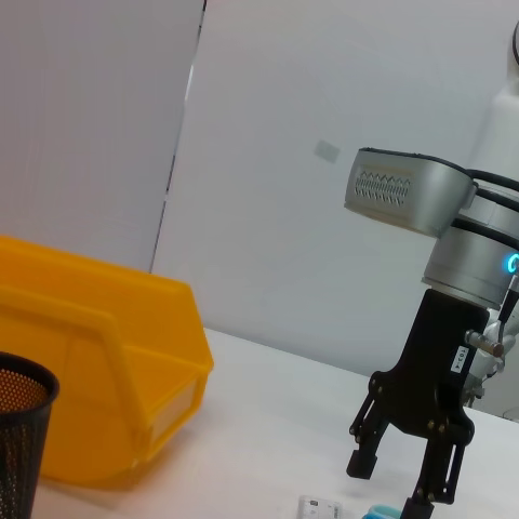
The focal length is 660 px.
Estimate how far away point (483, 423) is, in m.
0.757
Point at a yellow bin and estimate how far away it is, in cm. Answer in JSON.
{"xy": [98, 378], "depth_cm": 41.9}
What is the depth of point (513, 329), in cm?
193.0
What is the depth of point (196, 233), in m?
0.874
